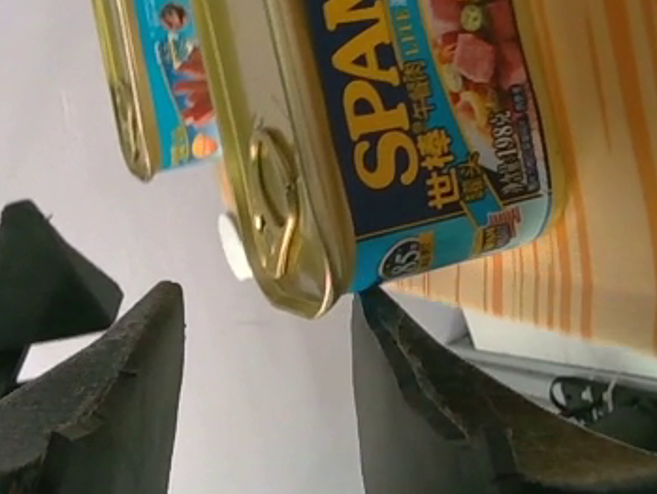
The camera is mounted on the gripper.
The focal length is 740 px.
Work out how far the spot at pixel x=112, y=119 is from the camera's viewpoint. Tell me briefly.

Estimated at 77.6 centimeters.

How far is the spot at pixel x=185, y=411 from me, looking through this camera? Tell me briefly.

Roughly 80.2 centimeters.

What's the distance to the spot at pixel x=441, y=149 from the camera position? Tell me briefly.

Close to 12.4 centimeters.

